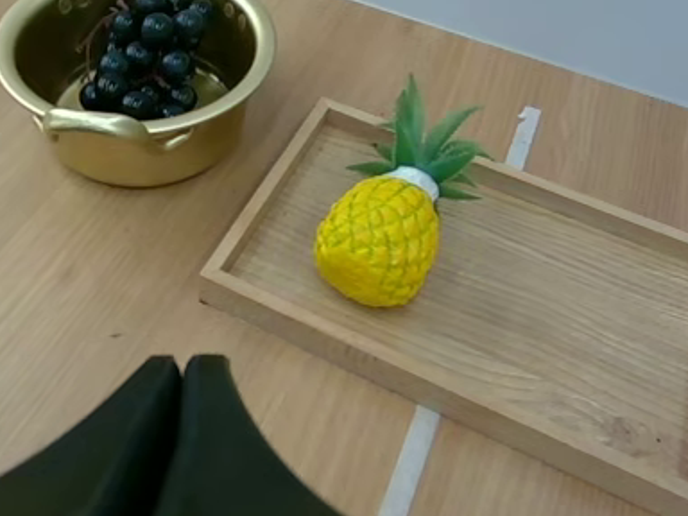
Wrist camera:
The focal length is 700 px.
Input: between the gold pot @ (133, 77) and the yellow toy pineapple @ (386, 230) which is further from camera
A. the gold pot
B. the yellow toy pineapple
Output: A.
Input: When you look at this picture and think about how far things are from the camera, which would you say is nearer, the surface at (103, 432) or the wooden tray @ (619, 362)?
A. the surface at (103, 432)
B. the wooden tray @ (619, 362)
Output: A.
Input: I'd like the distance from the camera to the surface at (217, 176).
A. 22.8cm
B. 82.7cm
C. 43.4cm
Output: C.
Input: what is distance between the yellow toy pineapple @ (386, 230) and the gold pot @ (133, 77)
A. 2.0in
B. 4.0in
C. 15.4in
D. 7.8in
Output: D.
